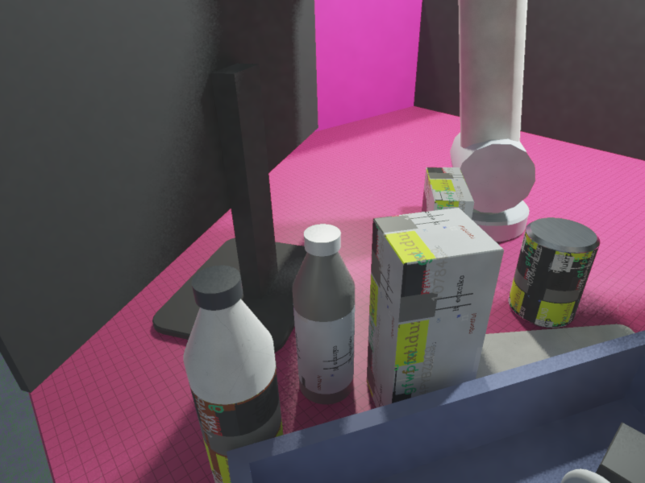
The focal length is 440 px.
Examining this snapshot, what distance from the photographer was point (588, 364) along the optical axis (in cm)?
37.1

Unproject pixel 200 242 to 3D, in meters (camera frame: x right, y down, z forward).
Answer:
(-0.193, 0.002, 0.698)

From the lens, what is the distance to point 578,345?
0.486 meters

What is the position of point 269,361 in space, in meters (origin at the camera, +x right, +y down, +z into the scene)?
(-0.036, 0.082, 0.298)

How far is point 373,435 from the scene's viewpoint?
326 mm

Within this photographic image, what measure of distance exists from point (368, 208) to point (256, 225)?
1.054 ft

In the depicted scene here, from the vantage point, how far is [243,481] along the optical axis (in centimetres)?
28.7

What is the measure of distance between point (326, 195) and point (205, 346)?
58.7 cm

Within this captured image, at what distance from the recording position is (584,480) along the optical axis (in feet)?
0.927

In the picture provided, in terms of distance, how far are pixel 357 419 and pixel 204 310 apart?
143 mm

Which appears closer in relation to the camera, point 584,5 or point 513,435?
point 513,435

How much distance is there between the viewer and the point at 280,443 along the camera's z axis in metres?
0.310

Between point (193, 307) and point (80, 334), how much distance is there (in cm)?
23.2

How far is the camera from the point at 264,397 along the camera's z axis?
303 mm

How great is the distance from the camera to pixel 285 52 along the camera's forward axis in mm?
585

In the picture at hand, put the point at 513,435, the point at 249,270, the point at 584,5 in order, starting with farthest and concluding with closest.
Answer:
the point at 584,5, the point at 249,270, the point at 513,435

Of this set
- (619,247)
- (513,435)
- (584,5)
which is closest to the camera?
(513,435)

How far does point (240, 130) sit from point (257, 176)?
65 mm

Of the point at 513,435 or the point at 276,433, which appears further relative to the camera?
the point at 513,435

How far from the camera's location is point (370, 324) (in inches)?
15.88

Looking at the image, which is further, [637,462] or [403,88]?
[403,88]

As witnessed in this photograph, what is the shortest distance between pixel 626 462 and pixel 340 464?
0.209 m

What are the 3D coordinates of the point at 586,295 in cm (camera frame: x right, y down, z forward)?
(33.7, 6.8, 56.3)
